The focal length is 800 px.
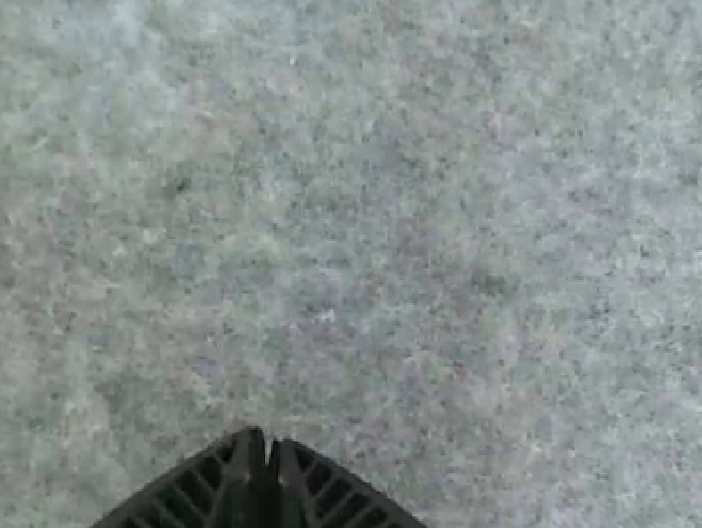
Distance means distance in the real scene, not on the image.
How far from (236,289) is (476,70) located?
70 millimetres

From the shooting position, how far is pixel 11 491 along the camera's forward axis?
0.130 m

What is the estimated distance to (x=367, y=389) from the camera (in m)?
0.152

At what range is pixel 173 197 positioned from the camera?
0.149 meters

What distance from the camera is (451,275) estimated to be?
0.531ft

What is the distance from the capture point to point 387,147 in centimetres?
16.4

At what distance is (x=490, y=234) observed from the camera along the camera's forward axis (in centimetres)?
16.7

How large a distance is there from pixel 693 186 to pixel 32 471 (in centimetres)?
14.9

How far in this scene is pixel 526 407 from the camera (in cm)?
16.1

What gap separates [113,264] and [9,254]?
0.017 meters

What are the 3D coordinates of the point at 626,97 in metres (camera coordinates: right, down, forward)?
(0.061, -0.036, 0.184)

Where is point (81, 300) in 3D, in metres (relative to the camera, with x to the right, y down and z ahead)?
(-0.047, 0.006, 0.140)

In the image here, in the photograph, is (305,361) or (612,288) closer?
(305,361)

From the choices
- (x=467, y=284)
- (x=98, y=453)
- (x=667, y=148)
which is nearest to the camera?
(x=98, y=453)

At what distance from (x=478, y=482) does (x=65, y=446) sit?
0.077m

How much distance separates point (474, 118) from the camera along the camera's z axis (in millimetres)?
171

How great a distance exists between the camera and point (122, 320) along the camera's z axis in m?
0.141

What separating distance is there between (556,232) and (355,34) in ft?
0.191

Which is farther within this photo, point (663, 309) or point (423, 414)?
point (663, 309)

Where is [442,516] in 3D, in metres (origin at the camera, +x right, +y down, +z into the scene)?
(0.018, 0.048, 0.151)

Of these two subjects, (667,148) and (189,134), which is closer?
(189,134)

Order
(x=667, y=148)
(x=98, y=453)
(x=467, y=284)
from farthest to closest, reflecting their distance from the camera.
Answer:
1. (x=667, y=148)
2. (x=467, y=284)
3. (x=98, y=453)
